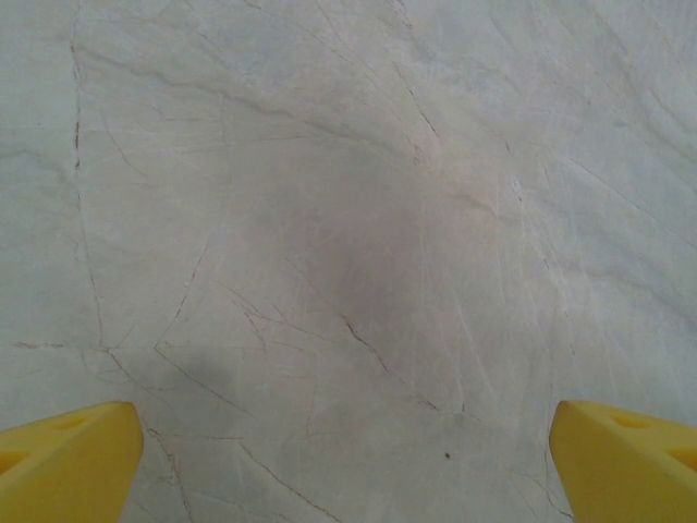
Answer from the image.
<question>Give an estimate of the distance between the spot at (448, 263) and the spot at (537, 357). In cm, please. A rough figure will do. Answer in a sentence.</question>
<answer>The estimated distance from the spot at (537, 357) to the spot at (448, 263) is 5 centimetres.</answer>
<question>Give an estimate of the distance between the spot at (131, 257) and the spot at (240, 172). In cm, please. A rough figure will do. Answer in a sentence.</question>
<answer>The estimated distance from the spot at (240, 172) to the spot at (131, 257) is 5 centimetres.</answer>
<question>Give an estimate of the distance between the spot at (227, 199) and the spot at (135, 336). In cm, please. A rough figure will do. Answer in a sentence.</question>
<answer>The estimated distance from the spot at (135, 336) to the spot at (227, 199) is 6 centimetres.</answer>
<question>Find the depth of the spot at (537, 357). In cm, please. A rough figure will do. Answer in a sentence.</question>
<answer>The distance from the camera to the spot at (537, 357) is 18 centimetres.</answer>
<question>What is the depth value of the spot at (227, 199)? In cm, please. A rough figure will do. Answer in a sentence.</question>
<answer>The camera's distance to the spot at (227, 199) comes out to 15 centimetres.</answer>
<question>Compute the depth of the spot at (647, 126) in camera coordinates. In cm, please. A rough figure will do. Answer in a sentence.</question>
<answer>The camera sees the spot at (647, 126) at a depth of 25 centimetres.</answer>
